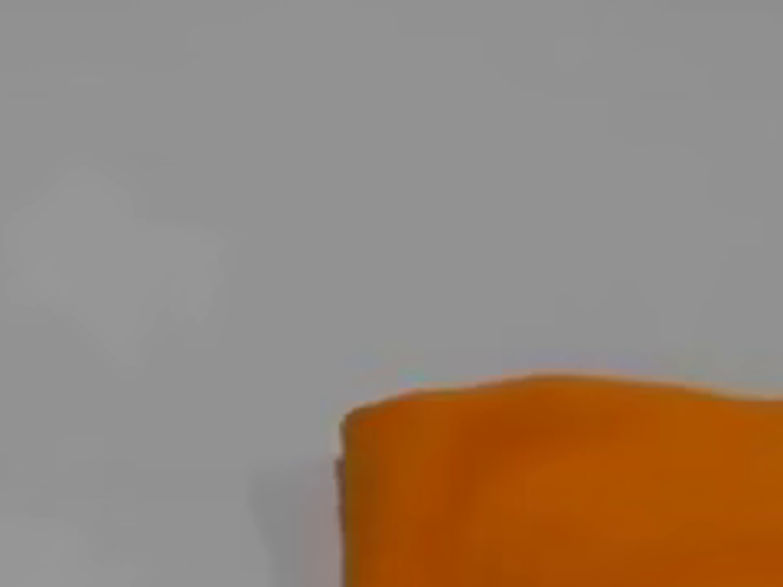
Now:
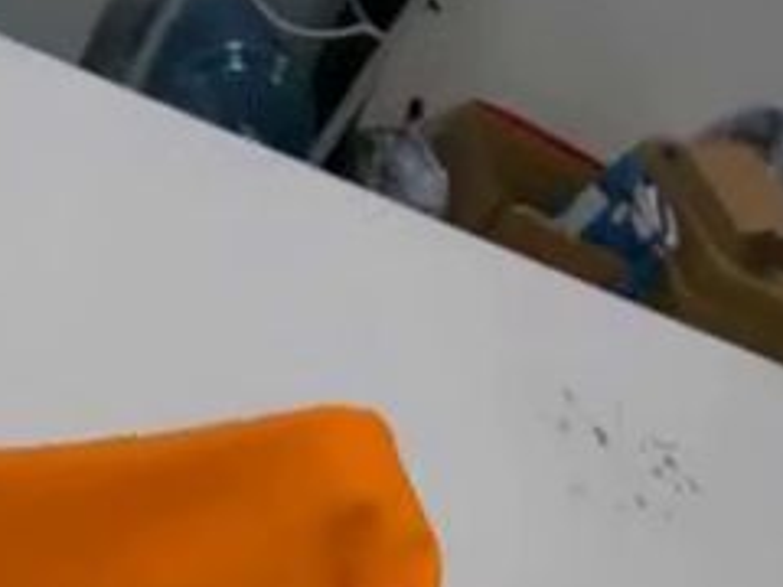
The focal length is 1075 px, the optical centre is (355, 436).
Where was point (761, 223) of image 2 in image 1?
out of view
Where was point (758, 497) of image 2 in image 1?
out of view
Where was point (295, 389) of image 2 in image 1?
out of view
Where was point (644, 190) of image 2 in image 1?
out of view
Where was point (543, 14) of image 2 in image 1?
out of view
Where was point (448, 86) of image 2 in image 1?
out of view
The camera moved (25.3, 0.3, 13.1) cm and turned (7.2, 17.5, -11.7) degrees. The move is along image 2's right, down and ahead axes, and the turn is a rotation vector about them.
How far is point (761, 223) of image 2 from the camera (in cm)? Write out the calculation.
In image 1: out of view, so can't triangulate
Depth ≈ 211.8 cm
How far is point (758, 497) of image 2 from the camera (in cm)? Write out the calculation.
In image 1: out of view, so can't triangulate
Depth ≈ 65.6 cm
